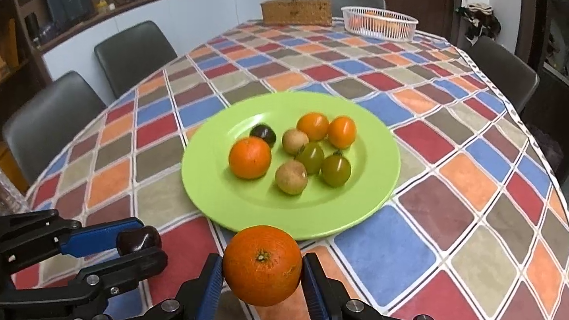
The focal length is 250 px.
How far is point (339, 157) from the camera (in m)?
0.199
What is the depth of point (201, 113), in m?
0.341
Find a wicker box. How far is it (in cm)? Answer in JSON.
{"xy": [310, 11], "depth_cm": 66.8}
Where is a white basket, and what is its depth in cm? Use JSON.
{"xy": [372, 22], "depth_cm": 55.1}
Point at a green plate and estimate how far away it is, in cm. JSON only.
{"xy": [237, 203], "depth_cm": 20.3}
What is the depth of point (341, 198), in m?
0.193
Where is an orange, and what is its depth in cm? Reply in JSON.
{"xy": [261, 257], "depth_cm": 10.7}
